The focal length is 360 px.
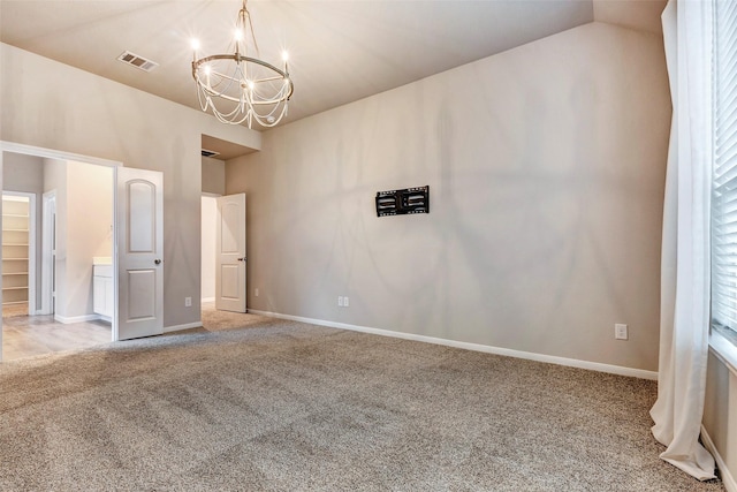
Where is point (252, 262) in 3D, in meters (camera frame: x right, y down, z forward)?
(-1.96, 0.27, 6.00)

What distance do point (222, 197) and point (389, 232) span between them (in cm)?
348

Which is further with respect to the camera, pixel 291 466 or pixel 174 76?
pixel 174 76

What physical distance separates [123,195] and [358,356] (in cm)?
335

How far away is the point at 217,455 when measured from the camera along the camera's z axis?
1816mm

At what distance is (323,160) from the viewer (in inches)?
199

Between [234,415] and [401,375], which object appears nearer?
[234,415]

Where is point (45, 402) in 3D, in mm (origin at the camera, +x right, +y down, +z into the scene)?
(-2229, 1081, 2451)

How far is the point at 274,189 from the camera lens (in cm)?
567

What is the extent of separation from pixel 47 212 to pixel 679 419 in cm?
843

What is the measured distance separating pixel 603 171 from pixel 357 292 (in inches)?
118

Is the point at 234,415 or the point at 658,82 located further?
the point at 658,82

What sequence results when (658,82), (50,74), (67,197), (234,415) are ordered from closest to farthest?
(234,415)
(658,82)
(50,74)
(67,197)

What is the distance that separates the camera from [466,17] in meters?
3.03

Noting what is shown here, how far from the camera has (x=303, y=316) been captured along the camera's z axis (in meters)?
5.29

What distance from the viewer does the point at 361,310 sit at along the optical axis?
4676 millimetres

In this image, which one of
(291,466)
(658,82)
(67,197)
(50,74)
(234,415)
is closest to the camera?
(291,466)

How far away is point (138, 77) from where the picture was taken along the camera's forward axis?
4094 mm

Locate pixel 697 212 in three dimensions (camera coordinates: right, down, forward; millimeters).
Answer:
(1622, -165, 1753)

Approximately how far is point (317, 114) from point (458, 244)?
2867mm

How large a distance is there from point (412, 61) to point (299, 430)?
3568 millimetres

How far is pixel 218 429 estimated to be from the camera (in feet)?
6.84

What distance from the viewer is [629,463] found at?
1747mm
